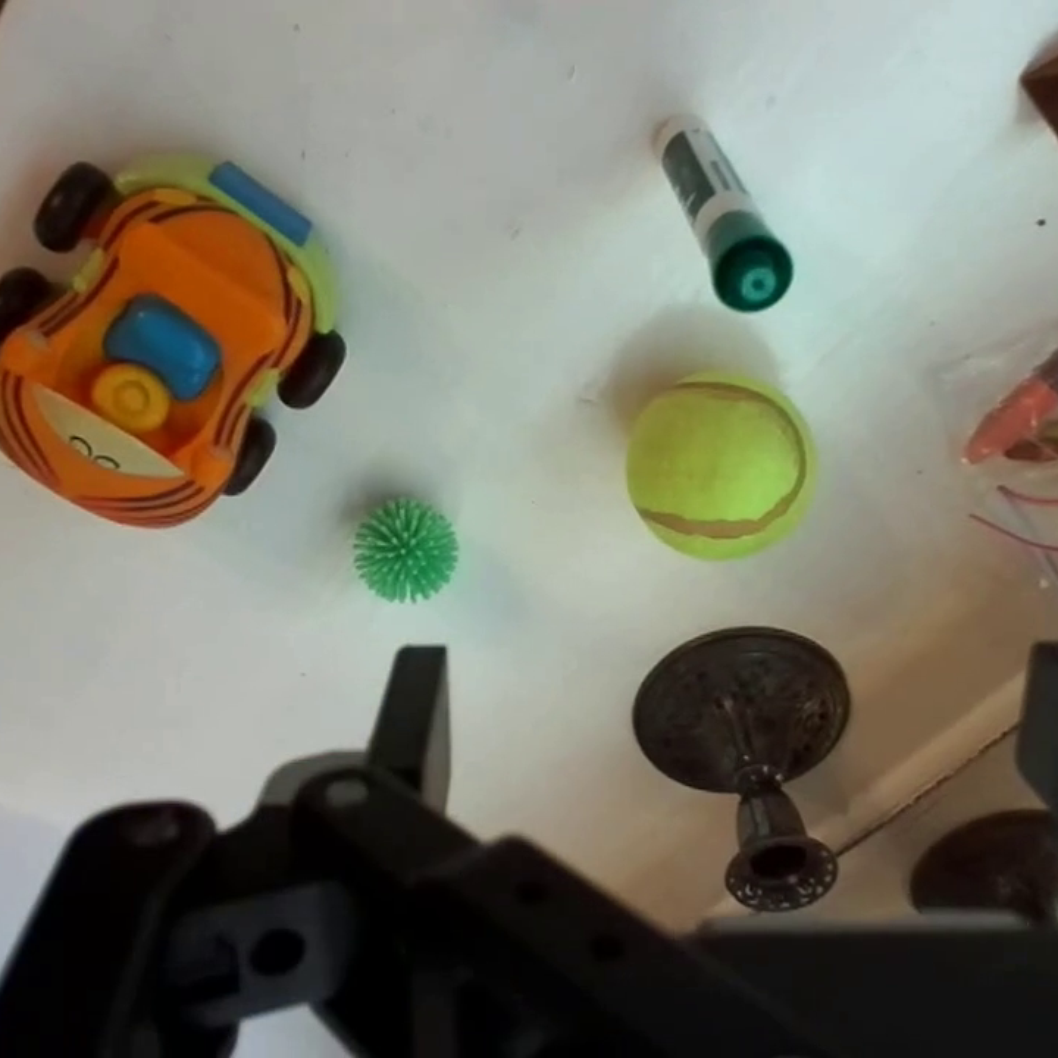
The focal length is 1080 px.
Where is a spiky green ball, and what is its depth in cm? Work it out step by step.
Location: (404, 550)
Opposite edges: (353, 532), (455, 566)
Size in the image = √((455 - 353)² + (566 - 532)²) = 108 px
Physical size ≈ 3.8 cm
Distance from the camera = focal length × physical size / size in the image = 1080 × 3.8 / 108 = 38.0 cm
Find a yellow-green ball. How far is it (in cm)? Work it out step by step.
Location: (720, 465)
Opposite edges: (625, 466), (814, 466)
Size in the image = 814 - 625 = 189 px
Physical size ≈ 6.0 cm
Distance from the camera = focal length × physical size / size in the image = 1080 × 6.0 / 189 = 34.3 cm
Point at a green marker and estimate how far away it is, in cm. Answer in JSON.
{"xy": [720, 215], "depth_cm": 25.2}
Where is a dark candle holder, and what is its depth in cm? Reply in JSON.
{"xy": [747, 750], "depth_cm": 44.1}
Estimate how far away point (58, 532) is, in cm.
40.9
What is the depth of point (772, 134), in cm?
33.2
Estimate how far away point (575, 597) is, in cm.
43.2
